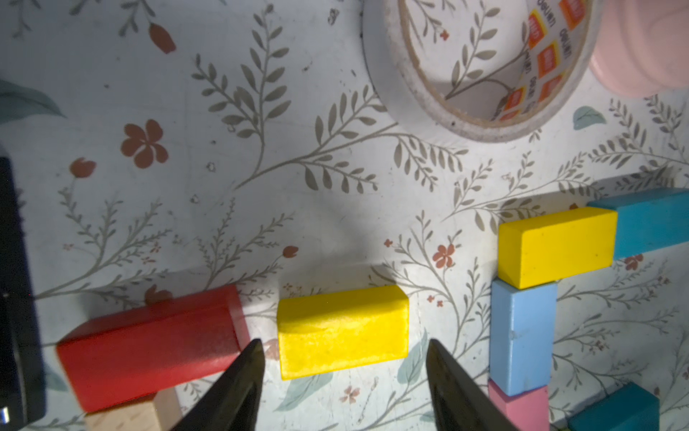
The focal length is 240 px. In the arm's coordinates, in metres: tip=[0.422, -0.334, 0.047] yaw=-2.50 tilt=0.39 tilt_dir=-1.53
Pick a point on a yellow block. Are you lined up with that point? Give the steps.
Yellow block: pixel (343, 332)
Going straight down, the gripper lands at: (339, 336)
Gap right in the image: about 0.002 m
Gap up in the image: about 0.001 m
Image right, in the arm's axes = (cos(yaw), sin(yaw)) = (cos(-2.50), sin(-2.50)) = (-0.801, -0.598)
Image up, in the arm's axes = (-sin(yaw), cos(yaw)) = (0.598, -0.801)
Move = gap right * image right + gap up * image up = 0.002 * (-0.801, -0.598) + 0.001 * (0.598, -0.801) = (-0.001, -0.002) m
New position = tip + move = (0.422, -0.334) + (-0.001, -0.002) = (0.421, -0.336) m
Length of the move = sqrt((-0.001)^2 + (-0.002)^2) = 0.002 m
Lined up (within 0.02 m)? 0.002 < 0.02, so yes
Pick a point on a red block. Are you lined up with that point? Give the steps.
Red block: pixel (149, 355)
Going straight down, the gripper lands at: (339, 336)
Gap right in the image: about -0.073 m
Gap up in the image: about 0.001 m
Image right, in the arm's axes = (cos(yaw), sin(yaw)) = (cos(-2.50), sin(-2.50)) = (-0.801, -0.598)
Image up, in the arm's axes = (-sin(yaw), cos(yaw)) = (0.598, -0.801)
Move = gap right * image right + gap up * image up = -0.073 * (-0.801, -0.598) + 0.001 * (0.598, -0.801) = (0.059, 0.043) m
New position = tip + move = (0.422, -0.334) + (0.059, 0.043) = (0.481, -0.291) m
Length of the move = sqrt(0.059^2 + 0.043^2) = 0.073 m
Lined up (within 0.02 m)? 0.073 >= 0.02, so no
